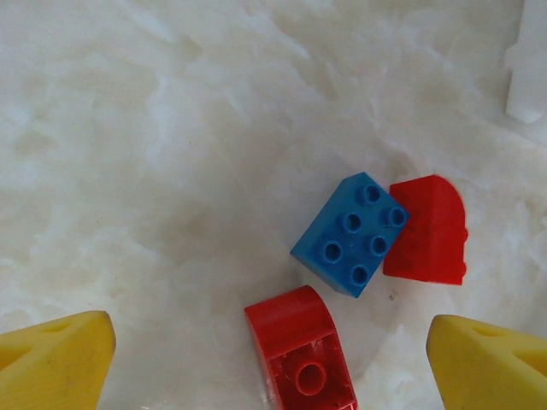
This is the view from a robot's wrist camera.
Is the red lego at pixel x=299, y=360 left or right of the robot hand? right
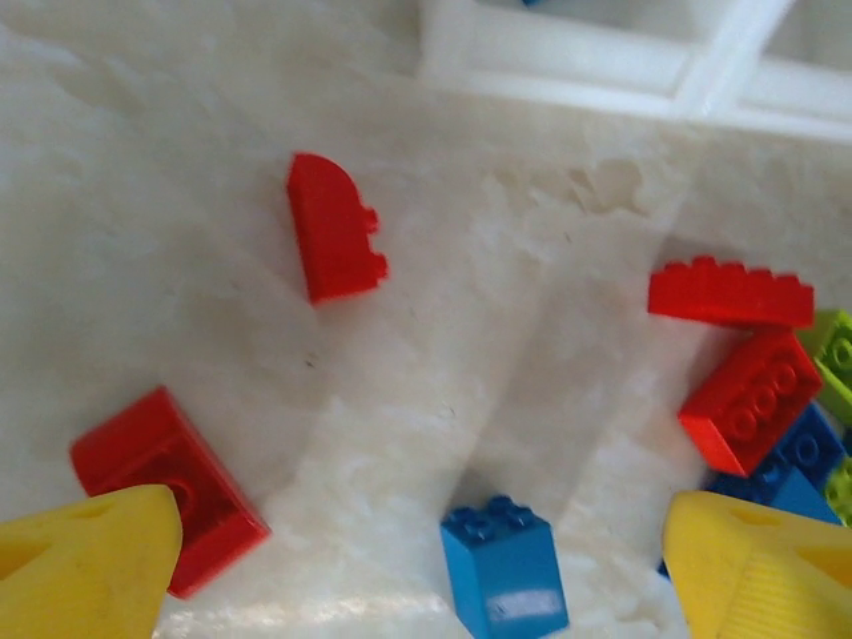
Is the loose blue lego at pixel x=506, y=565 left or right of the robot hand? right
